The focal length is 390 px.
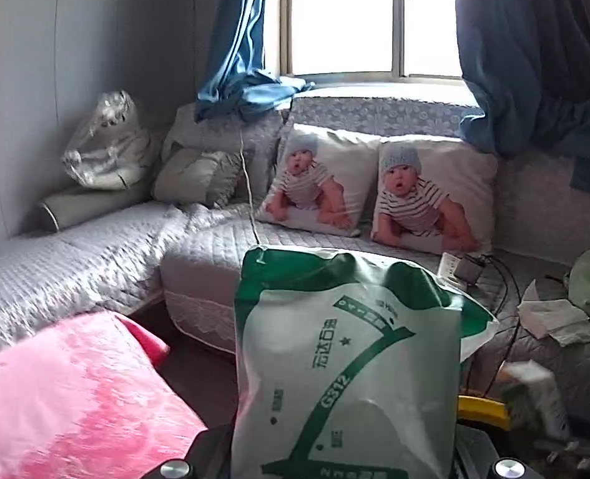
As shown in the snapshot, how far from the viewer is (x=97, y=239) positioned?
139.2 cm

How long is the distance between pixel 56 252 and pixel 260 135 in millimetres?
1008

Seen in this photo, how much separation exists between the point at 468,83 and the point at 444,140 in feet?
0.774

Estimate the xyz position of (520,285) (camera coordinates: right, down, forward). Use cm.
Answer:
(57.8, 10.3, 86.3)

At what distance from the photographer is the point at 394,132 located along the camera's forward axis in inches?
53.38

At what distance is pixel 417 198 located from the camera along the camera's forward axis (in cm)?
112.6

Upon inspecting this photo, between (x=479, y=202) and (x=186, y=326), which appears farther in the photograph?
(x=186, y=326)

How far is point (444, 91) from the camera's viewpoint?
1.442 metres

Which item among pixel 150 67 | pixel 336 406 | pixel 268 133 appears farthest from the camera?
pixel 150 67

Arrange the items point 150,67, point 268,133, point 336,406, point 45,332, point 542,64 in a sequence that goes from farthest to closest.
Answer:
point 150,67 > point 268,133 > point 542,64 > point 45,332 > point 336,406

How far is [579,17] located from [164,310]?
187.9cm

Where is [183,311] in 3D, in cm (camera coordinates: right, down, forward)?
(-36.3, 22.4, 119.2)

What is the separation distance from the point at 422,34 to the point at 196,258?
4.852ft

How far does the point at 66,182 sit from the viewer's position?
5.954ft

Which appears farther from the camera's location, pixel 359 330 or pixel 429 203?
pixel 429 203

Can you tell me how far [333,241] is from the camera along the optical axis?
1206 mm

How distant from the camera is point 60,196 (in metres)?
1.640

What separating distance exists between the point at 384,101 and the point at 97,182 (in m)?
1.368

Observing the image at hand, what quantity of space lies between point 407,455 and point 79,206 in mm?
1914

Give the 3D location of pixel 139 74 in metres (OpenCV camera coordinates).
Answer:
(-0.950, -1.013, 2.037)

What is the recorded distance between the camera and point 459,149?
108.9cm

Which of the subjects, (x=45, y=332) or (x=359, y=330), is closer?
(x=359, y=330)

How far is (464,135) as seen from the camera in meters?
1.099
